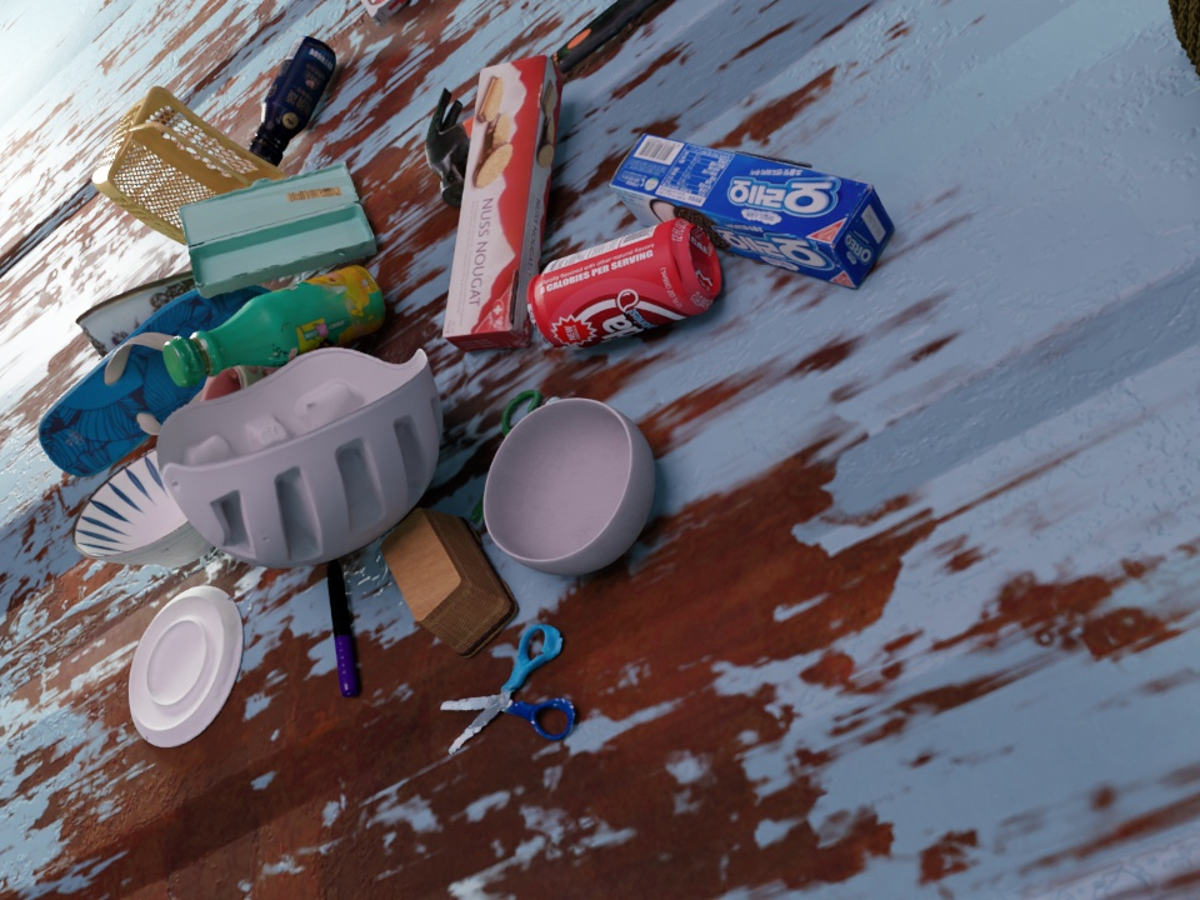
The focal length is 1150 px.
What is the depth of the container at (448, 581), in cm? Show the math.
Edge pixels: (409, 514), (486, 644)
True size ≈ 11.9 cm
Size in pixels = sqrt((486 - 409)^2 + (644 - 514)^2) = 151 px
Depth = focal length * true size / size in pixels = 1150 * 11.9 / 151 = 90.6 cm
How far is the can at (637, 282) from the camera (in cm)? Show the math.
Edge pixels: (530, 319), (718, 256)
True size ≈ 15.6 cm
Size in pixels = sqrt((718 - 530)^2 + (319 - 256)^2) = 198 px
Depth = focal length * true size / size in pixels = 1150 * 15.6 / 198 = 90.6 cm
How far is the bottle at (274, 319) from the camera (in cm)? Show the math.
Edge pixels: (164, 364), (381, 294)
True size ≈ 21.1 cm
Size in pixels = sqrt((381 - 164)^2 + (364 - 294)^2) = 228 px
Depth = focal length * true size / size in pixels = 1150 * 21.1 / 228 = 106.4 cm
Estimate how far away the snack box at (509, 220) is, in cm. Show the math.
Edge pixels: (524, 58), (484, 350)
True size ≈ 26.4 cm
Size in pixels = sqrt((524 - 484)^2 + (350 - 58)^2) = 295 px
Depth = focal length * true size / size in pixels = 1150 * 26.4 / 295 = 102.9 cm
